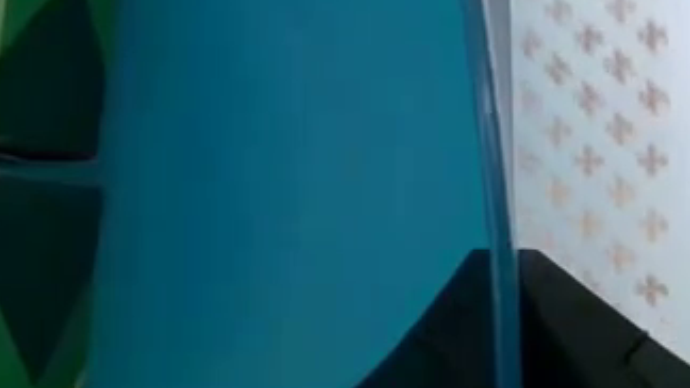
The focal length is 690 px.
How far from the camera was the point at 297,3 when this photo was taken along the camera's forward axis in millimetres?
140

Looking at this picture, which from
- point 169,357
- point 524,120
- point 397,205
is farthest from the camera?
point 524,120

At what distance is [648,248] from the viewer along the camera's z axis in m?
0.158

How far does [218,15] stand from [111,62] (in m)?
0.028

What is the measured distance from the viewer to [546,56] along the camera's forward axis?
17.2cm

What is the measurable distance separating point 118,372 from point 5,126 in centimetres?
5.4

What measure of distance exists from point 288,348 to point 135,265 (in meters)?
0.043

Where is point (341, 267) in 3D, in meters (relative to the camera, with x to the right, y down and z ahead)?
(0.000, 0.013, 0.128)

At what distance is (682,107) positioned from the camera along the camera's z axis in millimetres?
157

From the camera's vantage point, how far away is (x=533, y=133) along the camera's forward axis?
17.2 cm

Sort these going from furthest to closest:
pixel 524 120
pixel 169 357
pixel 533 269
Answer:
1. pixel 524 120
2. pixel 169 357
3. pixel 533 269

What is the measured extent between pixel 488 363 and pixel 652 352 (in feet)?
0.056

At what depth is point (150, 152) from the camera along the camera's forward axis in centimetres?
15.4

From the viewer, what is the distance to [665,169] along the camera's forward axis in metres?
0.158

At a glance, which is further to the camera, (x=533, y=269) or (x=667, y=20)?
(x=667, y=20)

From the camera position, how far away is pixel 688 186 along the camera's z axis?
156mm

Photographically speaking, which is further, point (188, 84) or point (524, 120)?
point (524, 120)

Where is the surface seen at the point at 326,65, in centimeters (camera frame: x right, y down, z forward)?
(-0.3, -2.5, 13.6)

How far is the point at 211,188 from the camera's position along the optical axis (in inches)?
5.74

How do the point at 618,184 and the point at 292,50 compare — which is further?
the point at 618,184

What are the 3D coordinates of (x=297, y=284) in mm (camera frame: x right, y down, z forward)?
(-8, 17, 132)

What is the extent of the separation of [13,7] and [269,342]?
0.269 ft
